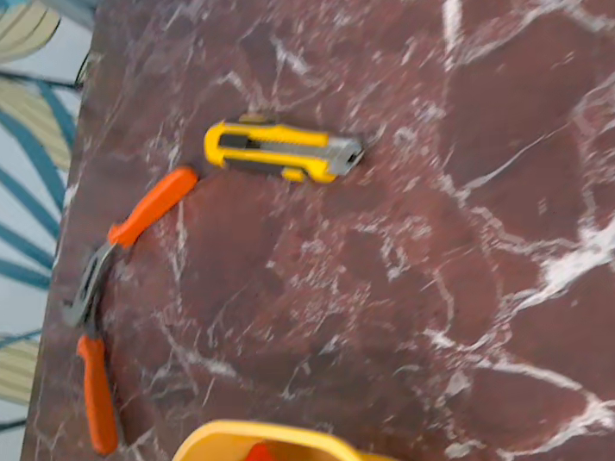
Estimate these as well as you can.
Input: Which one is closer up, pixel x=293, y=48 or pixel x=394, y=203?
[A] pixel x=394, y=203 [B] pixel x=293, y=48
Output: [A] pixel x=394, y=203
Input: Distance from camera to pixel x=536, y=157 minus distance to pixel x=532, y=450: what is it?
[A] 2 cm [B] 4 cm
Output: [B] 4 cm
Input: Tell me if pixel x=351, y=280 is farther away than pixel x=573, y=21.
[A] No [B] Yes
Output: [B] Yes
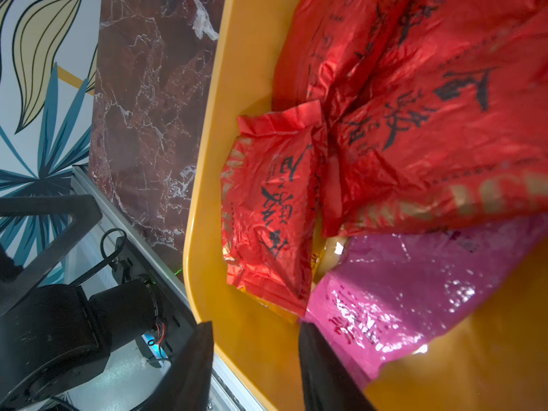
Input: Which one is closer up, pixel x=293, y=381 or pixel x=372, y=184?
[A] pixel x=372, y=184 [B] pixel x=293, y=381
Output: [A] pixel x=372, y=184
